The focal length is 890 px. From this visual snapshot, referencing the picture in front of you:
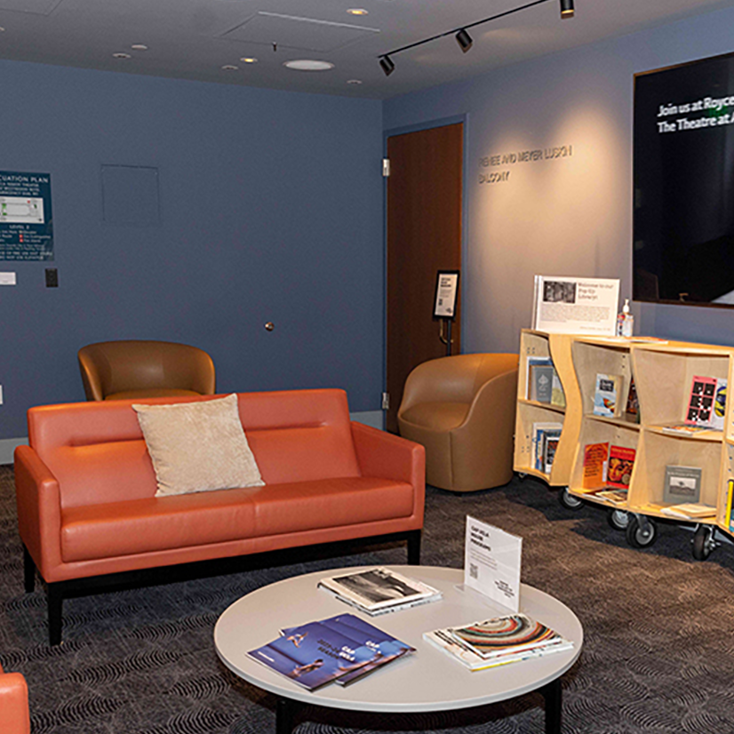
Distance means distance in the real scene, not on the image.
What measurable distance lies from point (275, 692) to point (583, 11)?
414 centimetres

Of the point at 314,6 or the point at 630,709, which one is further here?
the point at 314,6

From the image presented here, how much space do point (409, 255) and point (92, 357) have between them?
274 cm

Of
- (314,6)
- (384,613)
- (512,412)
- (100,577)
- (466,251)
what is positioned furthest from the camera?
(466,251)

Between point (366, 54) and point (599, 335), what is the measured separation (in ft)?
8.15

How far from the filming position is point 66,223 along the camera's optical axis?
6.56 metres

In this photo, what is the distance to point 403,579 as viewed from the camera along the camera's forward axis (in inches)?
117

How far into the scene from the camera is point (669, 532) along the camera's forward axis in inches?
194

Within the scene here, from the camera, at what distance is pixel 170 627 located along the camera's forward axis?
11.5ft

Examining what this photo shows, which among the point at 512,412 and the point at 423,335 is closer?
the point at 512,412

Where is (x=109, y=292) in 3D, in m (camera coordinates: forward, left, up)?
(6.74, 1.96, 0.56)

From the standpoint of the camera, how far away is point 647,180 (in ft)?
17.3

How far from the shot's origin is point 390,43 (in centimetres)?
572

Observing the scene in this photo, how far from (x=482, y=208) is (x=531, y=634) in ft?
15.1

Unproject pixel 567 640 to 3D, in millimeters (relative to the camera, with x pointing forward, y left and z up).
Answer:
(2525, -570, -778)

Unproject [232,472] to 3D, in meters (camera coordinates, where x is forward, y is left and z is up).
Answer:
(4.01, 0.61, -0.48)

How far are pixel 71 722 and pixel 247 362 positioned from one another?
474 centimetres

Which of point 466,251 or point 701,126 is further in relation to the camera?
point 466,251

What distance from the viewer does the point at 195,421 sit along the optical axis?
13.3ft

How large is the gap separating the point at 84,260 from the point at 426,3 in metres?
3.25

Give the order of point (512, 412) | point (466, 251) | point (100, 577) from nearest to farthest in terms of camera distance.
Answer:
point (100, 577) < point (512, 412) < point (466, 251)

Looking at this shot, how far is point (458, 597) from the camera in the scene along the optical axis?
2873 millimetres

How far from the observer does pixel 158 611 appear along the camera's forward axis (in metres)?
3.68
